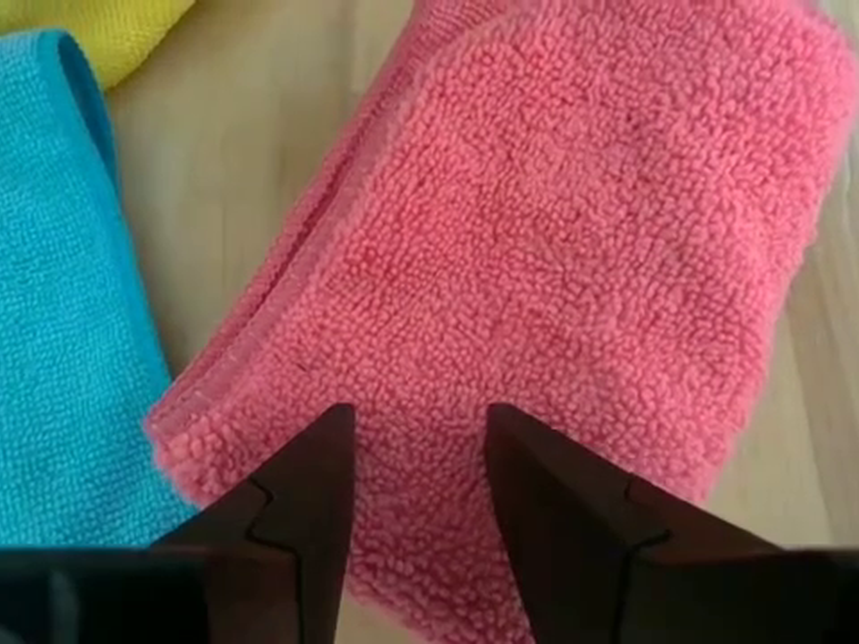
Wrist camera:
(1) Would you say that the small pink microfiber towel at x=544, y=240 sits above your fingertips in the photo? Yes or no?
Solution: Yes
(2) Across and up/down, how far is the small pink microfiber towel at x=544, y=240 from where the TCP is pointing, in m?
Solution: right by 0.023, up by 0.030
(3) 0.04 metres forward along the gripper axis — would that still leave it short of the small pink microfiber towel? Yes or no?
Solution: No
